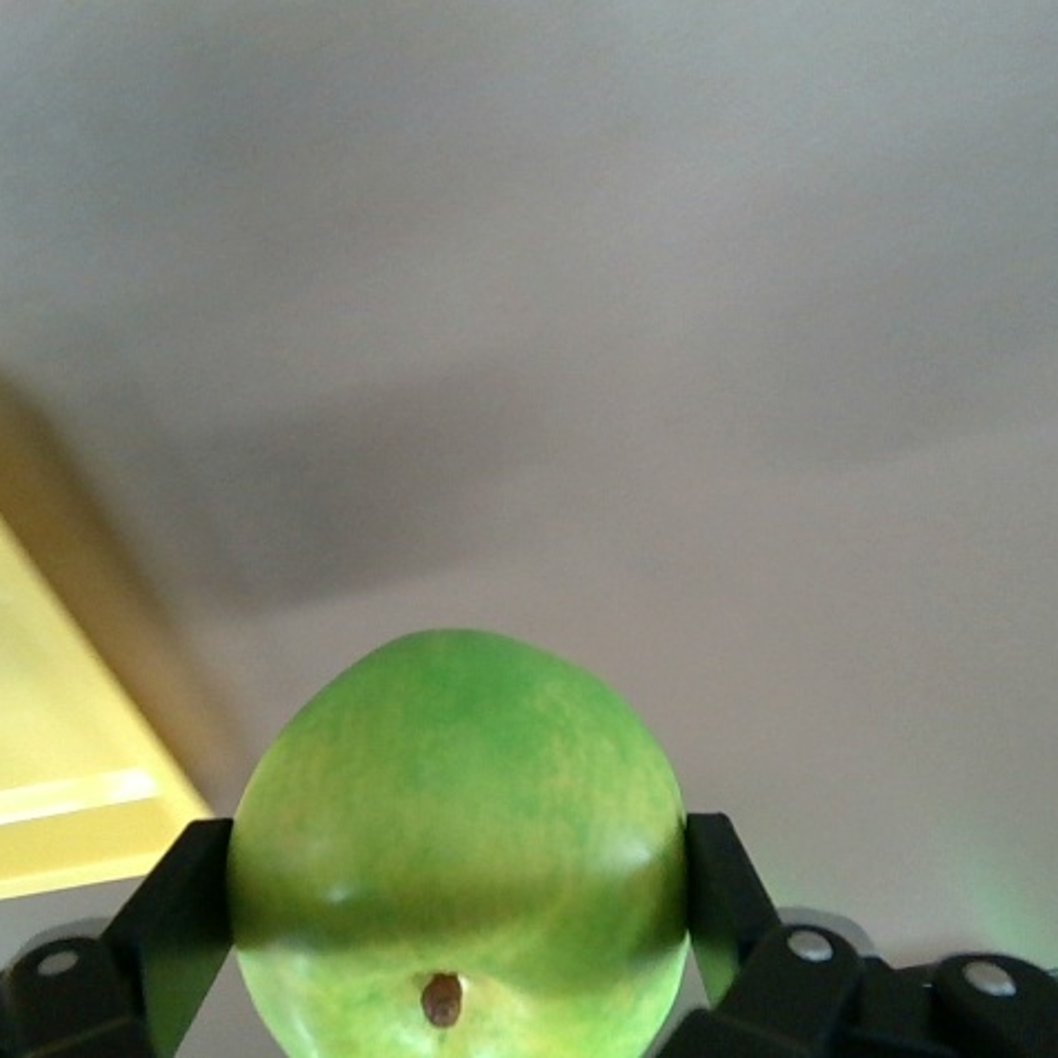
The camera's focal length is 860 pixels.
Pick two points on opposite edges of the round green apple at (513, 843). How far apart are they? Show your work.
True size: about 7.4 cm
Edges: (232, 843), (683, 843)
Size in pixels = 683 - 232 = 451 px
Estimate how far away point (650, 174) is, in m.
0.26
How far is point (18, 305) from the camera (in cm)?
28.1
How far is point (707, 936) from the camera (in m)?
0.13
